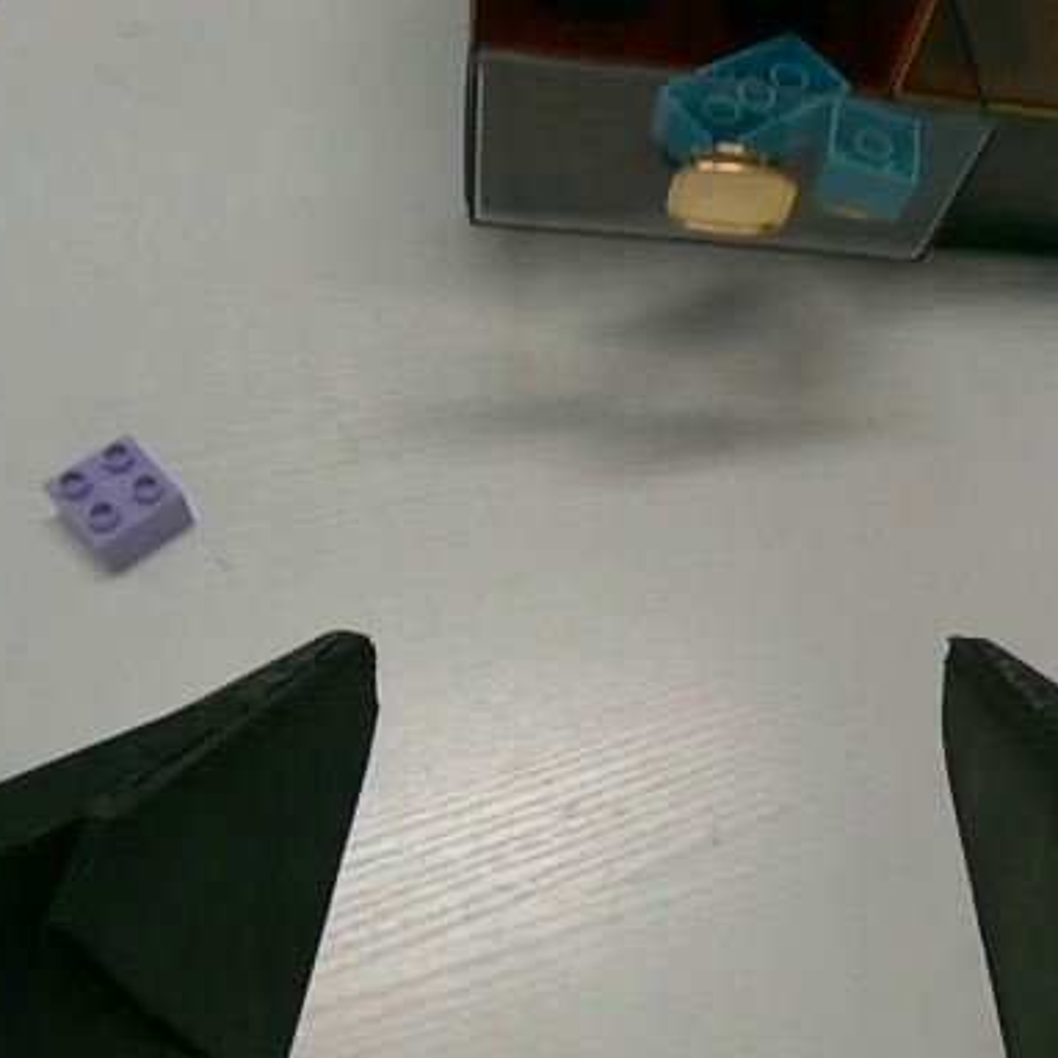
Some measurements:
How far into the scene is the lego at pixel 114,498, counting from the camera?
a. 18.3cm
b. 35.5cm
b
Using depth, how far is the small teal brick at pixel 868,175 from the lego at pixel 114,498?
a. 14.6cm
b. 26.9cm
b
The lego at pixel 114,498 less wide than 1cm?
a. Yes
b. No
b
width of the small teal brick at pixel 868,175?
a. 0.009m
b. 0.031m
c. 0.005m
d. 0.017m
b
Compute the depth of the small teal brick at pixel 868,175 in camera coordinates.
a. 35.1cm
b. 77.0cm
a
